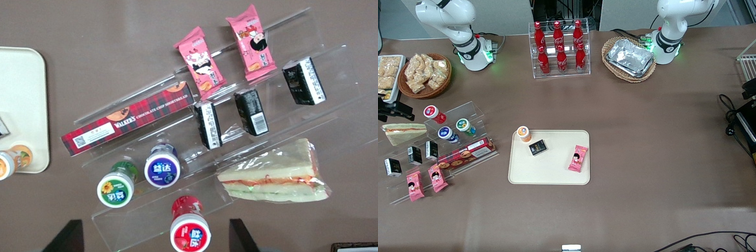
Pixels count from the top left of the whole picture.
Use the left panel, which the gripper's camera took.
From the end effector fingertips to the sandwich near <271, 175> it is twenty-three centimetres.
